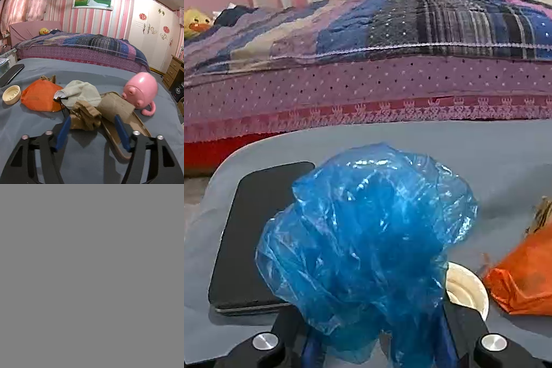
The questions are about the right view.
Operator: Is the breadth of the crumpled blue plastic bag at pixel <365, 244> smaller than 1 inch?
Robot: Nope
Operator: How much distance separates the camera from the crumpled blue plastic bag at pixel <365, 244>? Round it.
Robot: Approx. 3 inches
